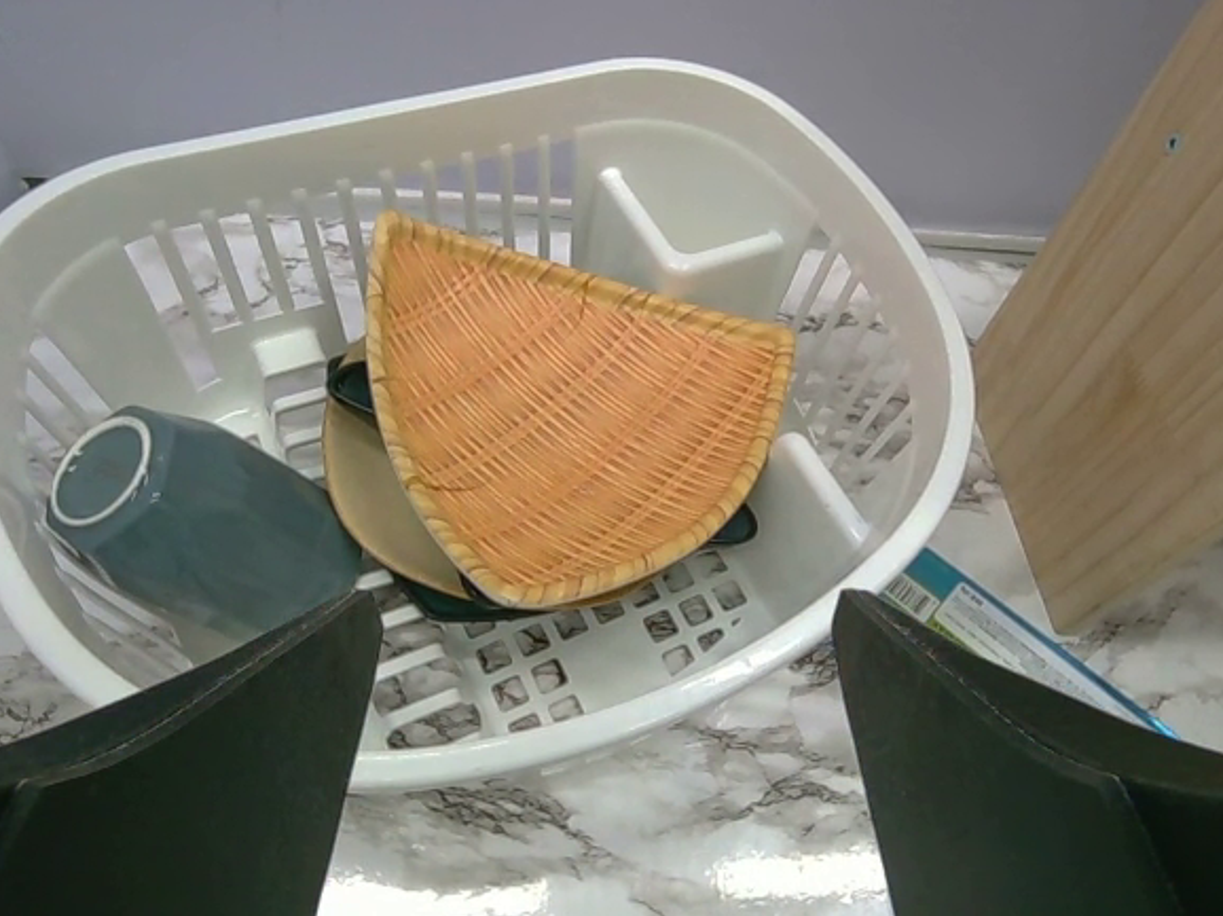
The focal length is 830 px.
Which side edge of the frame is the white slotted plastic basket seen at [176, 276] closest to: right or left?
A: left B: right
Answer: A
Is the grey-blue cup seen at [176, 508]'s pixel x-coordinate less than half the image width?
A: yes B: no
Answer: A
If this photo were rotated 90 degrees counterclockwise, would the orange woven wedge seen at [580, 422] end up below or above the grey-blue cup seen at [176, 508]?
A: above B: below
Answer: A
